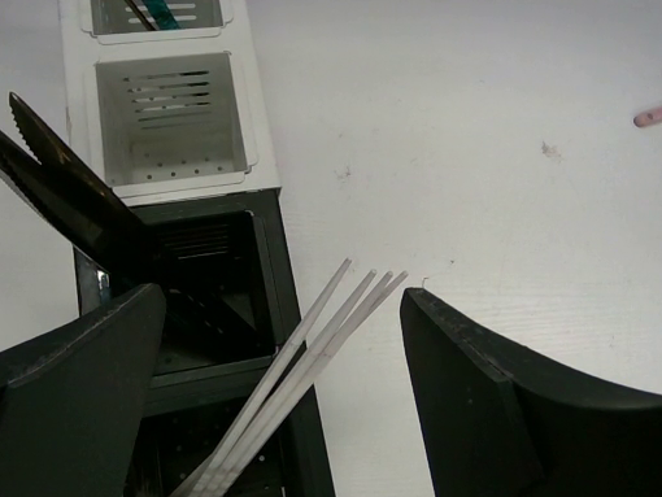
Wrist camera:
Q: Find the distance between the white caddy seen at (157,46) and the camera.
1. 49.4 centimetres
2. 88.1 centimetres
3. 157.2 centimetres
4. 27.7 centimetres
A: 4
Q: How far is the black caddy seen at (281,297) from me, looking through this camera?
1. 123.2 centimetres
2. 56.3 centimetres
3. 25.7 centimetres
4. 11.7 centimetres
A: 3
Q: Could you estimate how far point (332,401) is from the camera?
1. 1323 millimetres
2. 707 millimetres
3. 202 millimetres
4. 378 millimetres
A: 4
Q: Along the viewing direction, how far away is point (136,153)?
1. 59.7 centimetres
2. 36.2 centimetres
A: 2
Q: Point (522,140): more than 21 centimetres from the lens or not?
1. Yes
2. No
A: 1
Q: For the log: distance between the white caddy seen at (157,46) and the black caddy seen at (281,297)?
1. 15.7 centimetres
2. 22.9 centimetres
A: 1
